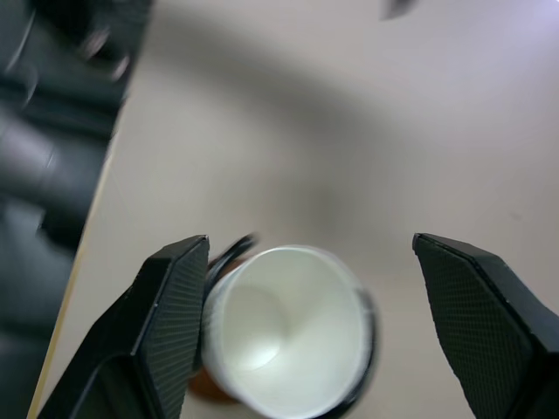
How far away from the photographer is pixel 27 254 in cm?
86.5

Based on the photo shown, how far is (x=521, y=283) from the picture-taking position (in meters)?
0.07

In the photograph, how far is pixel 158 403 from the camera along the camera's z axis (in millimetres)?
63

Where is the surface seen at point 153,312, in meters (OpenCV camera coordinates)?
(-0.023, 0.019, 0.063)

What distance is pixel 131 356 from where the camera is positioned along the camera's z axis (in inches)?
2.23

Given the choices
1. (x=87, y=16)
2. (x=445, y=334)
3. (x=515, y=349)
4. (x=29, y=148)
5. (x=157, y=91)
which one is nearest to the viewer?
(x=515, y=349)

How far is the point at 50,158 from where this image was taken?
44.4 cm

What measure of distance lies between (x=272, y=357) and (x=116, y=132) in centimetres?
21.6

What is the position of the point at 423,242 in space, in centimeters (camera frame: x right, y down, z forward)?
(4.3, 1.0, 10.1)

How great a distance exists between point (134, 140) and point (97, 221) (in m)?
0.07

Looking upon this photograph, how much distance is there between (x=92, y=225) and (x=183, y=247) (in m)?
0.20

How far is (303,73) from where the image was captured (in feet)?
1.18

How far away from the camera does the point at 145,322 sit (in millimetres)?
61

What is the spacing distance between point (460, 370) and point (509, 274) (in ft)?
0.08

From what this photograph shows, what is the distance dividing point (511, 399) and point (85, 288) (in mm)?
251

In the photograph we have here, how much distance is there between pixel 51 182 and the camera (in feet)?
1.48

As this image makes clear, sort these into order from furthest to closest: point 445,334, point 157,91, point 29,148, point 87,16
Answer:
point 87,16
point 29,148
point 157,91
point 445,334

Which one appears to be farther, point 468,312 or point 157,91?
point 157,91

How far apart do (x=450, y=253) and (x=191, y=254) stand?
0.206 ft

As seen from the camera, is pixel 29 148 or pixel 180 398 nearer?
pixel 180 398

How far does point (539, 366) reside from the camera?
0.06 m

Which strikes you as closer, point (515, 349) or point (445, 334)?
point (515, 349)

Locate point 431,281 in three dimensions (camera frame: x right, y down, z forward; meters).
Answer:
(0.043, 0.020, 0.094)
